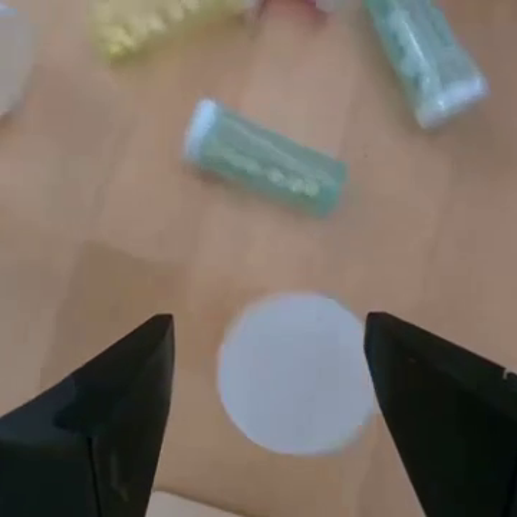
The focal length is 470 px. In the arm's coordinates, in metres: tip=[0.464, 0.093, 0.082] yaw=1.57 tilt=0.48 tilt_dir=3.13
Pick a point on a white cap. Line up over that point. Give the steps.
White cap: at (292, 375)
Where the gripper would land: (259, 333)
Offset right in the picture: about 0.009 m
Offset up in the picture: about -0.012 m
Picture right, in the arm's axes = (cos(yaw), sin(yaw)) = (cos(1.57), sin(1.57)) = (0.001, 1.000)
Picture up, in the arm's axes = (-sin(yaw), cos(yaw)) = (-1.000, 0.001)
Move = offset right * picture right + offset up * picture up = 0.009 * (0.001, 1.000) + (-0.012) * (-1.000, 0.001) = (0.012, 0.009) m
Goal = tip + move = (0.464, 0.093) + (0.012, 0.009) = (0.476, 0.102) m
Distance to move = sqrt(0.012^2 + 0.009^2) = 0.015 m
Lined up before moving (within 0.02 m)? 0.015 < 0.02, so yes
